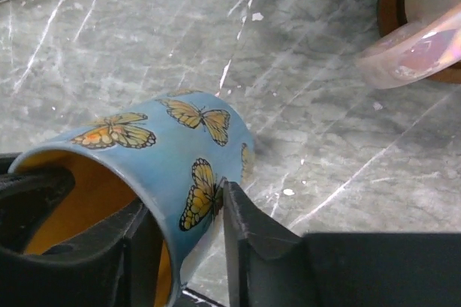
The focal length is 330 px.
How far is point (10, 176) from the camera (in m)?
0.125
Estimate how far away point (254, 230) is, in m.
0.086
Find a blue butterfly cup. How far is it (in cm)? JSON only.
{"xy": [158, 151], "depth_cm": 12.4}
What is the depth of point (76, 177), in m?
0.160
